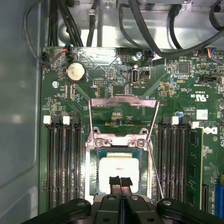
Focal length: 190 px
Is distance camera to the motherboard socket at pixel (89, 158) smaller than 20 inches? Yep.
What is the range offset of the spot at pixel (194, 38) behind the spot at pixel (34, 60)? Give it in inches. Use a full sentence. Along the optical axis, the spot at pixel (194, 38) lies beyond the spot at pixel (34, 60) by 1.3 inches.
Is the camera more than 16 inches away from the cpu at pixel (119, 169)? Nope.
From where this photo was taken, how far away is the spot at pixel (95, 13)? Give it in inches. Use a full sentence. From where the picture was taken, the spot at pixel (95, 13) is about 8.9 inches away.
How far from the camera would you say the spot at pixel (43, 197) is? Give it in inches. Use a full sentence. The spot at pixel (43, 197) has a depth from the camera of 8.2 inches.
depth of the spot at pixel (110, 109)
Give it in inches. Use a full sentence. The camera sees the spot at pixel (110, 109) at a depth of 8.4 inches.
